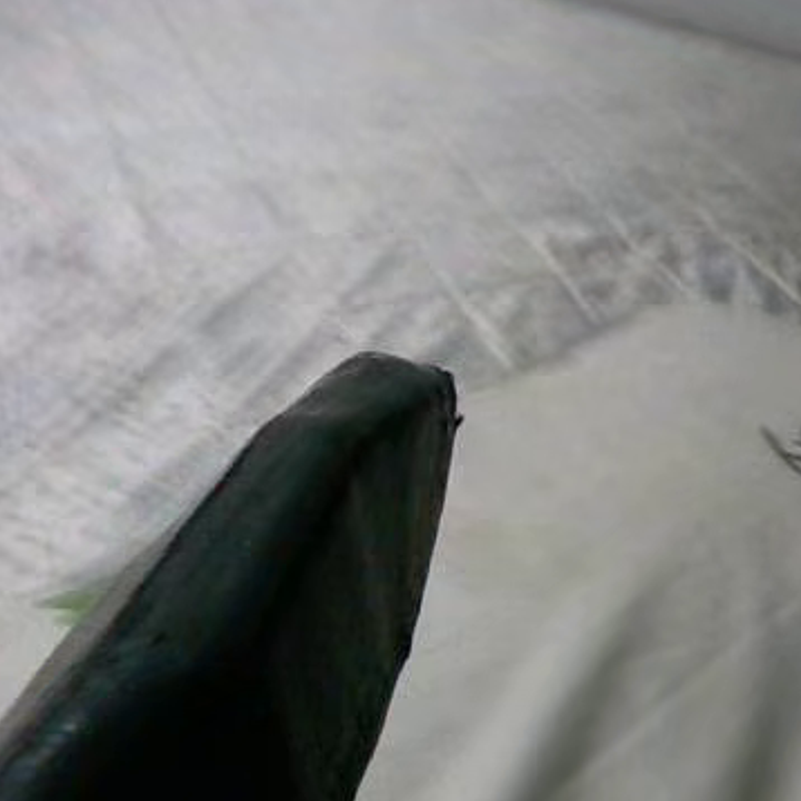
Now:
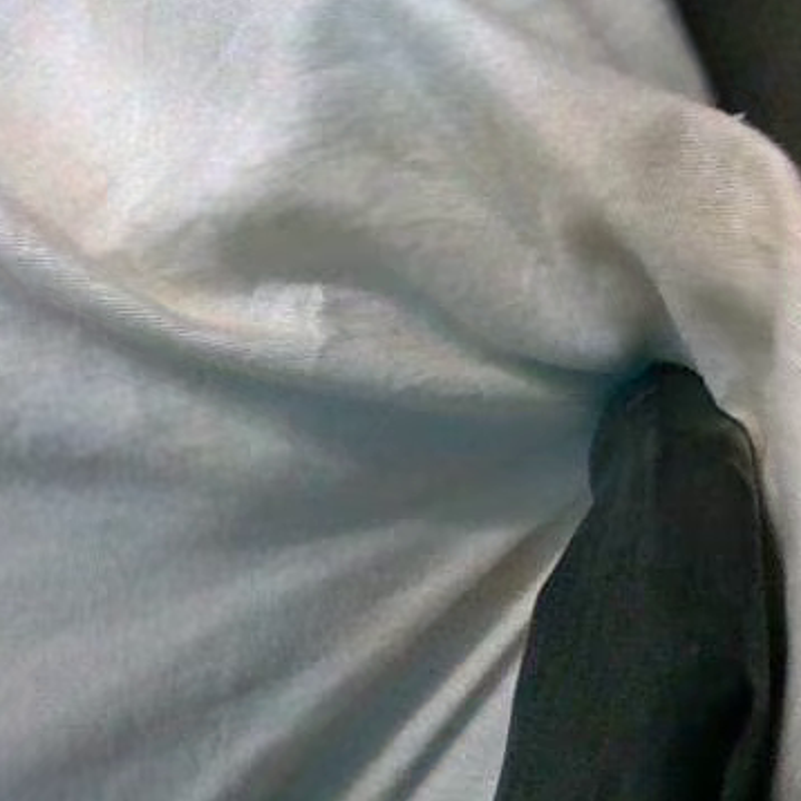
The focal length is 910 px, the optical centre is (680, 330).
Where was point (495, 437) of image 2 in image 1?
out of view
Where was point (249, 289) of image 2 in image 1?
out of view
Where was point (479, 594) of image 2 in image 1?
out of view
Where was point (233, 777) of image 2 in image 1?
out of view
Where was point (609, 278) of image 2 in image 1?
out of view
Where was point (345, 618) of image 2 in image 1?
out of view
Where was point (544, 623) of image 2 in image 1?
on the gripper
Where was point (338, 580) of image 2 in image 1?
out of view
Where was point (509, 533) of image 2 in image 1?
out of view
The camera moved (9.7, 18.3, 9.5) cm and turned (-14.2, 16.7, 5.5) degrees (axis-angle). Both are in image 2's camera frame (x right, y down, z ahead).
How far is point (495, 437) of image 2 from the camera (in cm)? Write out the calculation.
Same point in image 1: out of view, so can't triangulate
Depth ≈ 8.9 cm
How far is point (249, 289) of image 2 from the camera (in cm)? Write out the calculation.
Same point in image 1: out of view, so can't triangulate
Depth ≈ 8.6 cm
